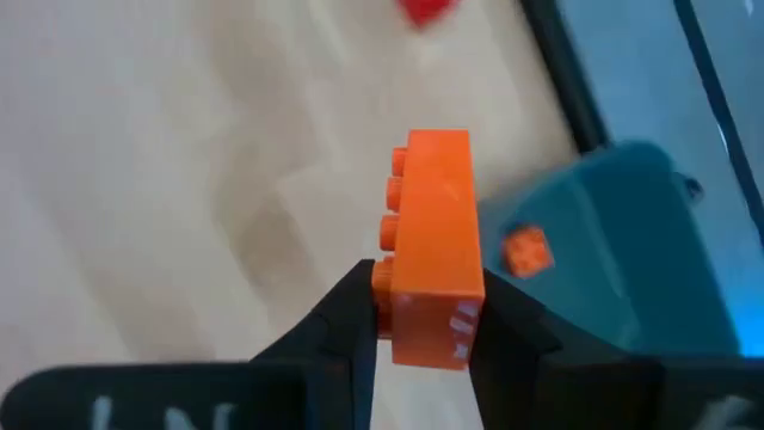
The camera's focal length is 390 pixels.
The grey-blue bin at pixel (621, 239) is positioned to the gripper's right.
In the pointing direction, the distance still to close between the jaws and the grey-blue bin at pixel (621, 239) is 20.7 centimeters.
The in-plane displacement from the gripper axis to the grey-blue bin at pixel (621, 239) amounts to 19.7 centimeters right and 8.1 centimeters down.
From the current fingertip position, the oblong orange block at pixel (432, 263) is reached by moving 0.1 centimeters right, 1.8 centimeters up and 2.4 centimeters back.
